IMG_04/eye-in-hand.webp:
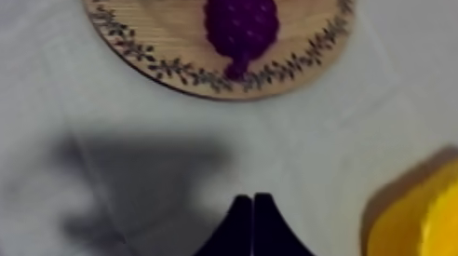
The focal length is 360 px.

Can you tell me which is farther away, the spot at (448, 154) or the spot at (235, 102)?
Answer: spot at (448, 154)
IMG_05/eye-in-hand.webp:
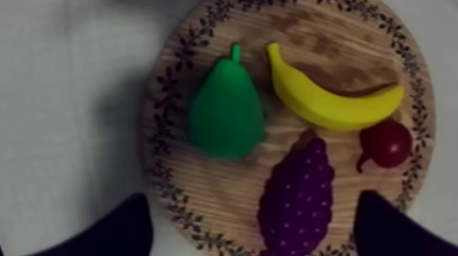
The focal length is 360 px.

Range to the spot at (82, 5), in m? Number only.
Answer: 0.290
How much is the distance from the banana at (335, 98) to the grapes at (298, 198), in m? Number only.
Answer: 0.092
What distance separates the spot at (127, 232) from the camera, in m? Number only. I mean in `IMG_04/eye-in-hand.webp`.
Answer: 0.295
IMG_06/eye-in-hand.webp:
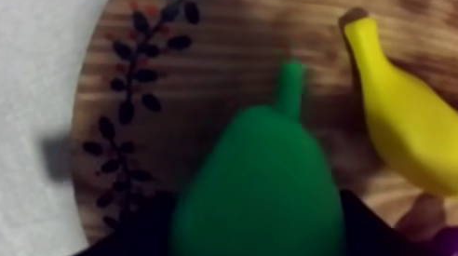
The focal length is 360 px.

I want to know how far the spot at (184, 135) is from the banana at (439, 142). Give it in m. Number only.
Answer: 0.089
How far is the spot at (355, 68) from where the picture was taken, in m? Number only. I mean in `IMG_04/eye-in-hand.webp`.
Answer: 0.382
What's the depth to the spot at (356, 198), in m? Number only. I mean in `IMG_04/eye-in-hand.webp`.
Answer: 0.360
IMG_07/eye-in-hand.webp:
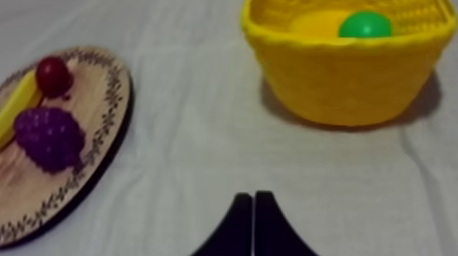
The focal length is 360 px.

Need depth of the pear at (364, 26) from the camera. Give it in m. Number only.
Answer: 0.338
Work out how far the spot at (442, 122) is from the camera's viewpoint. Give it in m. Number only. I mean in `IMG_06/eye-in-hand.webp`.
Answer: 0.107
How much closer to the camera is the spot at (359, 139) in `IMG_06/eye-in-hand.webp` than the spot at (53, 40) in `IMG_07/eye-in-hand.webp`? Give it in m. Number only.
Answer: 0.409
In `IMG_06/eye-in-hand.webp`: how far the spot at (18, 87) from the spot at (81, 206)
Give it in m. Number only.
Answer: 0.053
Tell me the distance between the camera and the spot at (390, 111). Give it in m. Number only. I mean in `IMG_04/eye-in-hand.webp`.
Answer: 0.388
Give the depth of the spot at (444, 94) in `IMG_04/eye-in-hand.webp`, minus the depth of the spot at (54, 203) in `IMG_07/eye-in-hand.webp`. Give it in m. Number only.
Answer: 0.104
